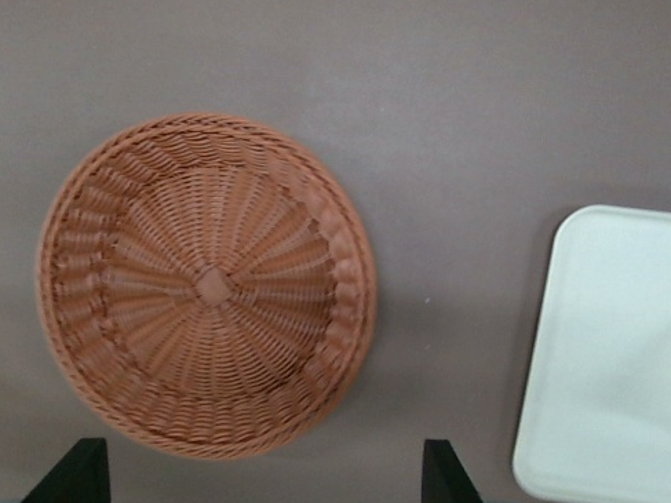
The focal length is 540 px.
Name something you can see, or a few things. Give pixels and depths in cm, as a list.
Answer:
- tray (637, 364): 47.8 cm

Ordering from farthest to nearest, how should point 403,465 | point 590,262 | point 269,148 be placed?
point 403,465, point 590,262, point 269,148

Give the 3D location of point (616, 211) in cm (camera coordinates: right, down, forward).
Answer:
(23.8, -3.4, 46.6)

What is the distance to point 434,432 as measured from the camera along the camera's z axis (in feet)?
1.636

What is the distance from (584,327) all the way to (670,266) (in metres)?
0.086

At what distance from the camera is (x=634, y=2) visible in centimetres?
45.5

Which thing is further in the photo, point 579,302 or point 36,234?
point 36,234

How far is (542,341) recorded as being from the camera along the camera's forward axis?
0.481 meters

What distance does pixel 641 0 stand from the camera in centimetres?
45.4

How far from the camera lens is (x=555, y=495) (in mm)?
491

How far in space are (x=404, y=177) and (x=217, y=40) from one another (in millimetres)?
206

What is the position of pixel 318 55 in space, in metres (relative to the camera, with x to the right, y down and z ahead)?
(-0.015, -0.171, 0.474)

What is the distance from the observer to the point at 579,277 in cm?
47.4

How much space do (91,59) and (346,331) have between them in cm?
34.0

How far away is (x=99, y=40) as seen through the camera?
19.10 inches

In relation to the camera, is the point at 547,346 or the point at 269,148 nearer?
the point at 269,148

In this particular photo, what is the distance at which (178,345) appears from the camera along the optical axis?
49.3 cm

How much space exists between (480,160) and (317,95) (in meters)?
0.153
